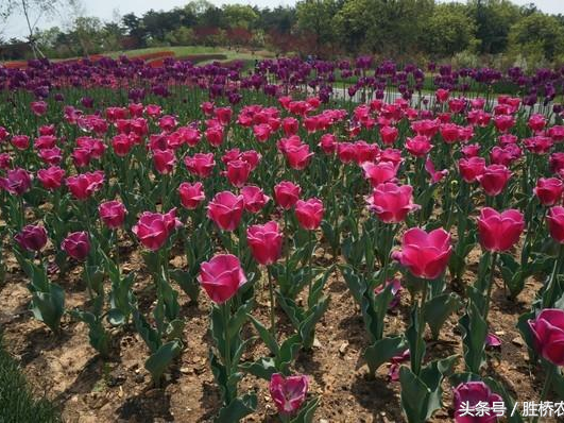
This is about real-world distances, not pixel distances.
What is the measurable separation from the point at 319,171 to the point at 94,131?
302 cm

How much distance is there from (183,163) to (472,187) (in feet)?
11.1

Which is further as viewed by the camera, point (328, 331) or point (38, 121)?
point (38, 121)

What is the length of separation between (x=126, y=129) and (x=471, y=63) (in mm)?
26515

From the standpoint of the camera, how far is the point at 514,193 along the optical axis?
5.19 metres

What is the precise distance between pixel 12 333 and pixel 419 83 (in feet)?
30.9

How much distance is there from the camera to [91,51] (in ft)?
186

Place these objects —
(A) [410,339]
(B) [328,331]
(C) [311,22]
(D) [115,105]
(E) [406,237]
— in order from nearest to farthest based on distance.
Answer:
(E) [406,237] → (A) [410,339] → (B) [328,331] → (D) [115,105] → (C) [311,22]

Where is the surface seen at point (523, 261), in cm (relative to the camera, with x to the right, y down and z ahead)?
(180, 38, 360)

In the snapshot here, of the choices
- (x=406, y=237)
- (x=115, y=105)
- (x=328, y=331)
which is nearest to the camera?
(x=406, y=237)

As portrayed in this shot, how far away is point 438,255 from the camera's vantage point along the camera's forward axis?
2000mm

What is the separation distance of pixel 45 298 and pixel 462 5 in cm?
7773

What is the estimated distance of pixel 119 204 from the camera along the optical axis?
3.33m

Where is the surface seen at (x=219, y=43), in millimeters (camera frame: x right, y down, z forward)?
(-8699, -23355, 66605)

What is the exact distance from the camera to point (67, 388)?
2.87 meters

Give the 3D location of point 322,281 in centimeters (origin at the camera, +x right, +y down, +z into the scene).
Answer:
(27, 47, 325)

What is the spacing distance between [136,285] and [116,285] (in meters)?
0.67

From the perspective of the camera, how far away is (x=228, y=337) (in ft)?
8.55

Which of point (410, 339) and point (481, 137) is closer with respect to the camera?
point (410, 339)

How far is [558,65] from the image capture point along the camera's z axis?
80.9 feet

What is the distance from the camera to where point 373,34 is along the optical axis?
47.9 meters

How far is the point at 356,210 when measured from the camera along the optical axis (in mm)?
5012

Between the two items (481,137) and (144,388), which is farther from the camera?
(481,137)
